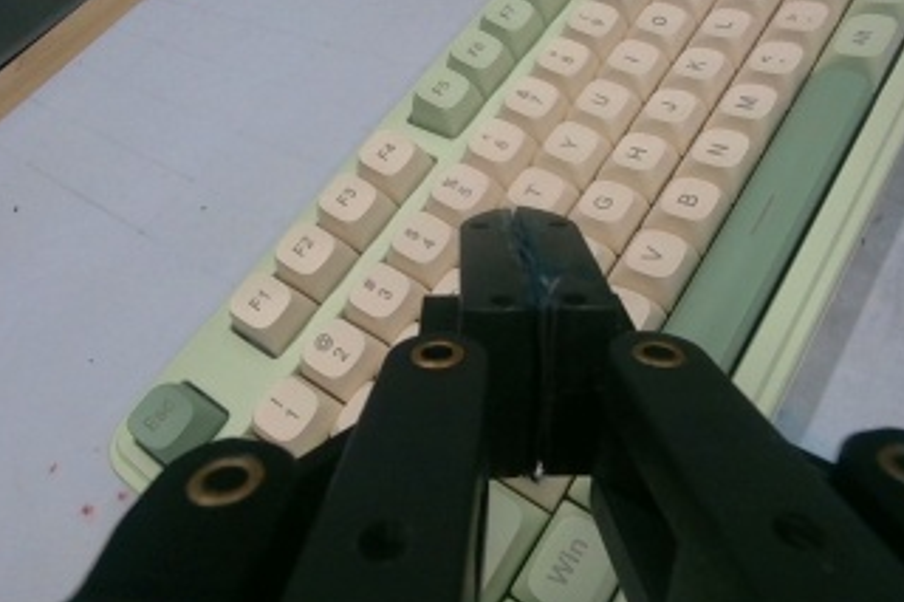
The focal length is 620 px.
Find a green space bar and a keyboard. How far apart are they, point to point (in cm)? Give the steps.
Green space bar: at (724, 301), depth ≈ 14.4 cm
Keyboard: at (676, 103), depth ≈ 17.5 cm
Offset across the image ≈ 5.7 cm
Depth offset = 17.5 − 14.4 = 3.1 cm
Straight-line distance = √(offset across the image² + depth offset²) = √(5.7² + 3.1²) = 6.5 cm
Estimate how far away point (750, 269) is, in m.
0.15
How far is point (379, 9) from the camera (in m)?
0.29
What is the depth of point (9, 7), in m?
1.32
